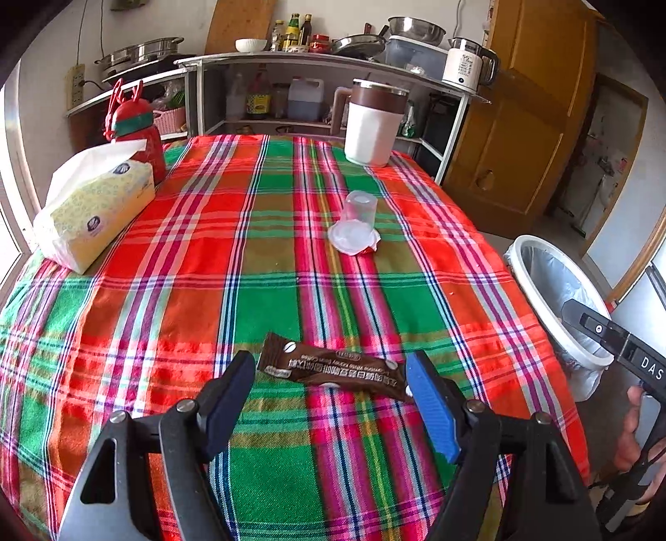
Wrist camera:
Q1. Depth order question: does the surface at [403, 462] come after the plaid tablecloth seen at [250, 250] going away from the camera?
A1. no

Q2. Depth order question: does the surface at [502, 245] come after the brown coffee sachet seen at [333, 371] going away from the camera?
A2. yes

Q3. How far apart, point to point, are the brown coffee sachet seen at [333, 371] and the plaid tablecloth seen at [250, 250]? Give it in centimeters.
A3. about 12.2 centimeters

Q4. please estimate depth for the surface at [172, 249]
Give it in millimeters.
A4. about 191 millimeters

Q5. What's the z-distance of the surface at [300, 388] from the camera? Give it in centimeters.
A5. about 13.4 centimeters

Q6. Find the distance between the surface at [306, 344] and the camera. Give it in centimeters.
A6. about 14.5 centimeters

